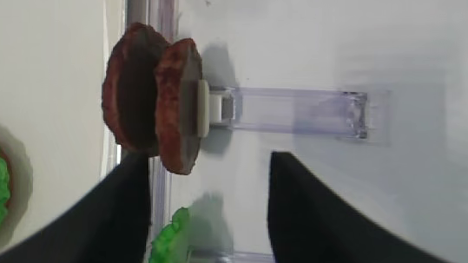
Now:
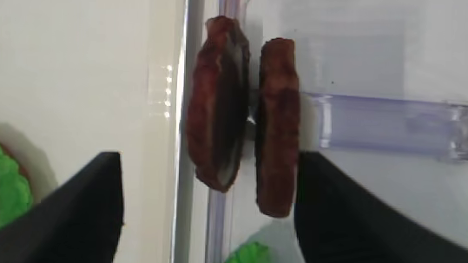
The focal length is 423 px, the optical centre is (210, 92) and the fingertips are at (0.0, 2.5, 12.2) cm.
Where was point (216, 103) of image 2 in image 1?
[119, 79]
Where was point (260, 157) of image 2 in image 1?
[154, 121]
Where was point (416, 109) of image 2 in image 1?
[314, 97]
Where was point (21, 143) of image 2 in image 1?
[5, 136]
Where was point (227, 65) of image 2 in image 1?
[140, 58]
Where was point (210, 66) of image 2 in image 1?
[118, 54]
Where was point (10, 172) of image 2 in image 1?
out of view
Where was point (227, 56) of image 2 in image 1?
[141, 52]
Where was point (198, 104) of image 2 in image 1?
[108, 81]
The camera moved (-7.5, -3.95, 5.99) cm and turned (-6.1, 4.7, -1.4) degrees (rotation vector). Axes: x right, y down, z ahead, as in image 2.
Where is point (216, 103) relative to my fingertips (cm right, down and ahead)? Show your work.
Match in image 1: (119, 79)
Lens distortion: small
Without the rotation = (119, 79) rotated by (6.1, -4.7, 1.4) degrees = (82, 30)
Parallax in x = 82 − 216 = -134 px
Pixels from centre = 82 − 210 = -128 px
Depth = (focal length × move right − pixels from centre × move ahead) / parallax = (423 × (-7.5) − (-128) × 5.99) / (-134) = (-3172.5 − (-766.72)) / (-134) = -2405.78 / (-134) = 18.0 cm
Right of the camera = (x − centre x) × depth / focal length = (216 − 210) × 18.0 / 423 = 0.3 cm
Down from the camera = (y − centre y) × depth / focal length = (103 − 92) × 18.0 / 423 = 0.5 cm
Offset = (right, down, depth) − fingertips = (0.3, 0.5, 18.0) − (0.0, 2.5, 12.2) = (0.3, -2.0, 5.8) cm
Is that point where the fingertips would close? no
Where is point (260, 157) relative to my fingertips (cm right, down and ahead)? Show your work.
Match in image 1: (154, 121)
Lens distortion: small
Without the rotation = (154, 121) rotated by (6.1, -4.7, 1.4) degrees = (118, 74)
Parallax in x = 118 − 260 = -142 px
Pixels from centre = 118 − 210 = -92 px
Depth = (focal length × move right − pixels from centre × move ahead) / parallax = (423 × (-7.5) − (-92) × 5.99) / (-142) = (-3172.5 − (-551.08)) / (-142) = -2621.42 / (-142) = 18.5 cm
Right of the camera = (x − centre x) × depth / focal length = (260 − 210) × 18.5 / 423 = 2.2 cm
Down from the camera = (y − centre y) × depth / focal length = (157 − 92) × 18.5 / 423 = 2.8 cm
Offset = (right, down, depth) − fingertips = (2.2, 2.8, 18.5) − (0.0, 2.5, 12.2) = (2.2, 0.3, 6.3) cm
Is that point where the fingertips would close? no
